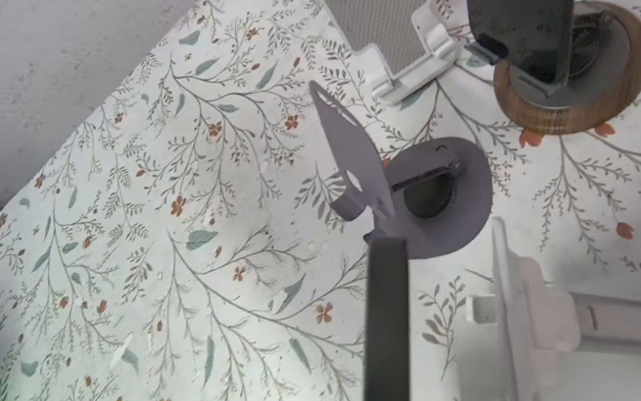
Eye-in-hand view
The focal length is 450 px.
(1) Does the spot at pixel (277, 82) or the spot at pixel (428, 233) sit farther from the camera?
Solution: The spot at pixel (277, 82) is farther.
(2) Which is nearer in depth, the spot at pixel (311, 39) or the spot at pixel (507, 96)?
Solution: That's the spot at pixel (507, 96).
(3) I'd like the distance from the camera to the spot at pixel (310, 393).
Solution: Roughly 0.278 metres.
(4) Of the spot at pixel (171, 235) and the spot at pixel (429, 140), which one is farther from the camera?
Solution: The spot at pixel (171, 235), I'd say.
(5) Please determine how far apart the spot at pixel (507, 96) and the spot at pixel (277, 82) are.
Solution: approx 0.219 metres
